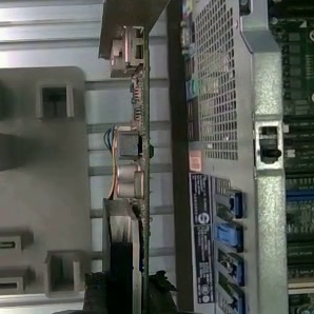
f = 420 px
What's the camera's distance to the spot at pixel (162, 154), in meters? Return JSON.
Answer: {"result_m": 0.395}
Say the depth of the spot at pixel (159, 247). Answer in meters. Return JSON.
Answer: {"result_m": 0.397}
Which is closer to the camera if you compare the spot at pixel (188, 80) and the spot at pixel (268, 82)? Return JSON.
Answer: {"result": "spot at pixel (268, 82)"}
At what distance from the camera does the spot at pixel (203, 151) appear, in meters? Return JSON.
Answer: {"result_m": 0.335}
